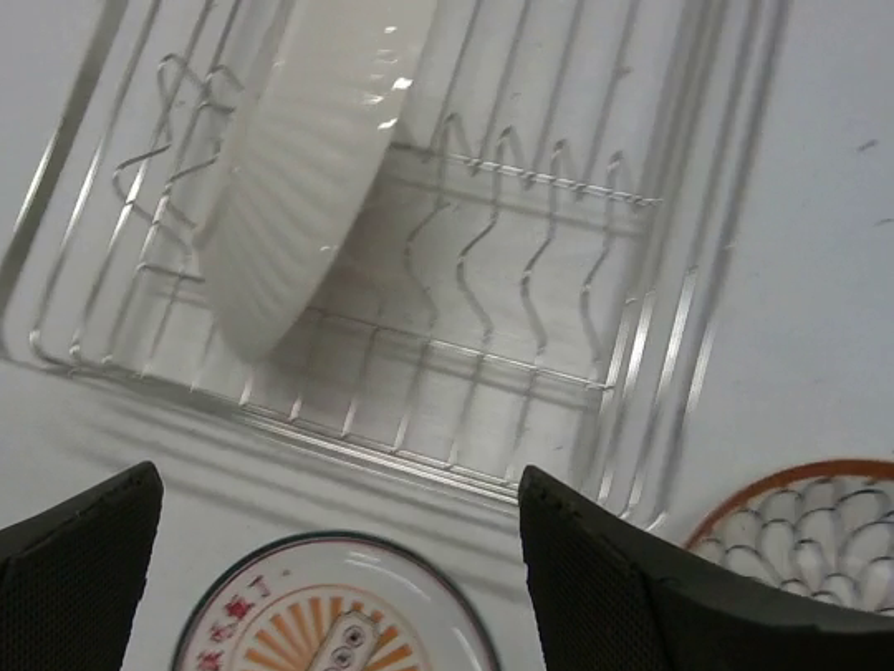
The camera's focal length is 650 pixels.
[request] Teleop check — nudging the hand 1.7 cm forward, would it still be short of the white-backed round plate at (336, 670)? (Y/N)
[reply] Y
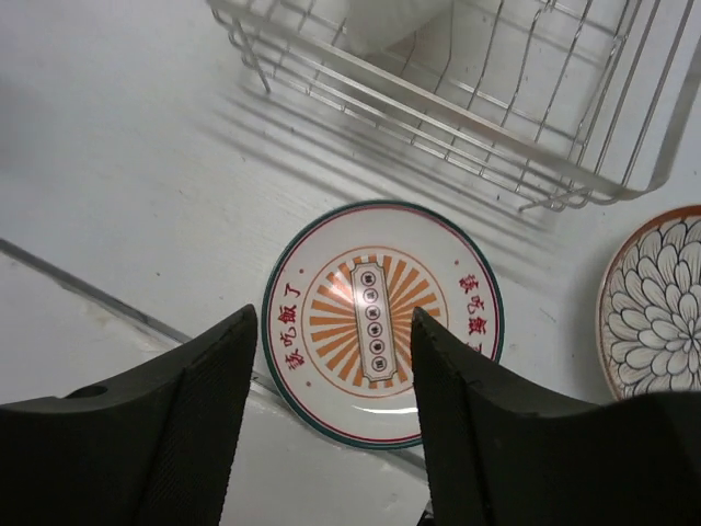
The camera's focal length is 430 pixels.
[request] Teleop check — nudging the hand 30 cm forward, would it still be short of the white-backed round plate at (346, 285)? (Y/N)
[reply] N
